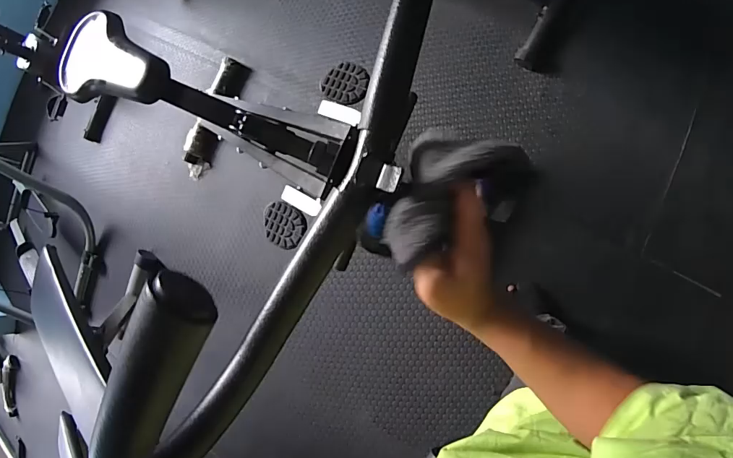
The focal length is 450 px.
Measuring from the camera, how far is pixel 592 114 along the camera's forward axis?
3.804 ft

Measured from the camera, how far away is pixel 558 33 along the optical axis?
46.07 inches

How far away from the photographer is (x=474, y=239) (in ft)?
1.131

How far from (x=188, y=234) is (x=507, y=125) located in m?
1.201

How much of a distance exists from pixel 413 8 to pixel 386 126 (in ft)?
0.363

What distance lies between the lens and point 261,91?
1.524m

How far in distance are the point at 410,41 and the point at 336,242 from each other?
7.20 inches

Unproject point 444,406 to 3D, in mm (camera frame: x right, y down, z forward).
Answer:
(222, 541, 1263)

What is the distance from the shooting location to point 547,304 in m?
1.205

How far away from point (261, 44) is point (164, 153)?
0.588 meters

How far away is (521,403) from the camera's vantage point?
49.1 centimetres

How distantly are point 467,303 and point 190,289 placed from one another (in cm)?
22.4

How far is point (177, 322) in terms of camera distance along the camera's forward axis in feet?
0.571

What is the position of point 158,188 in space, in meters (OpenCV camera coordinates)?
(-0.839, -0.142, 1.646)

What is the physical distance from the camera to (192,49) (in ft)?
5.360

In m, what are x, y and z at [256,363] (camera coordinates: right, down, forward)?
(-0.101, 0.121, 0.383)

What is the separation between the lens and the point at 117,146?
1751 millimetres
